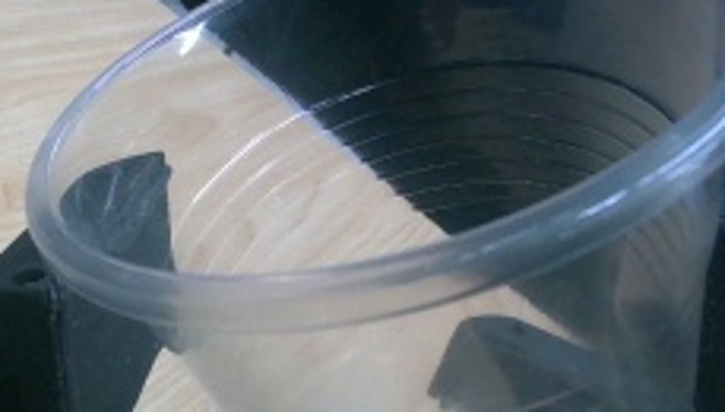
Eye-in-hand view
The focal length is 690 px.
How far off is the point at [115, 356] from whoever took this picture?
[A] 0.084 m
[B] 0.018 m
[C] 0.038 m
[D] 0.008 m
A
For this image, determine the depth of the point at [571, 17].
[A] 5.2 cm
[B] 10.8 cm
B
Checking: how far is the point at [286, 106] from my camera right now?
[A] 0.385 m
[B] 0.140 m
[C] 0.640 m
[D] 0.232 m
B
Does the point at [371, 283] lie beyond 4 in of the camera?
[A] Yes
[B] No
B
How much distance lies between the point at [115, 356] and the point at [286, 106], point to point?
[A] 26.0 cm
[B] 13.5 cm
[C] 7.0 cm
C
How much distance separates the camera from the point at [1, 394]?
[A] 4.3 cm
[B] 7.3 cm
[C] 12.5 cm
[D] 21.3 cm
B
